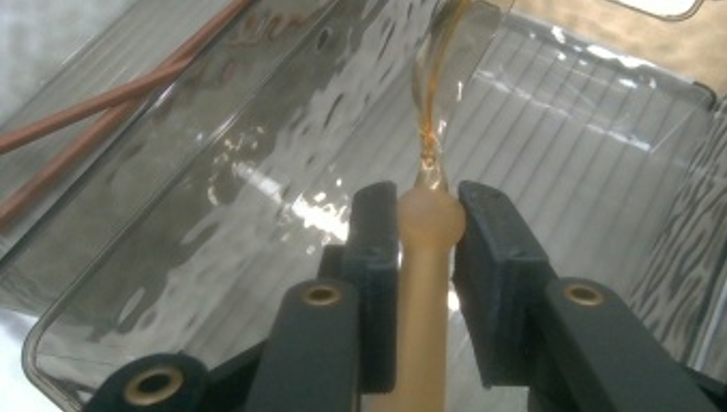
For point (20,389) and point (427,312), which is farther from the camera?
=> point (20,389)
Under 10 centimetres from the camera, point (3,219)? Return a boolean.
=> false
Depth to point (144,127), please. Measure in cm.
=> 16.7 centimetres
What is the distance between point (125,234) and point (661,204), measured point to point (cm)?
=> 21.8 centimetres
Camera-to-point (125,234) range (cm)?
=> 14.7 centimetres
How far from the camera would you say point (661,204) is (cm)?
=> 20.6 centimetres
Depth of point (470,174) from the viewer (cm)?
=> 22.2 centimetres
Compute the norm of the vector from point (20,389) to point (144,127). Measure in cm.
=> 13.6 centimetres
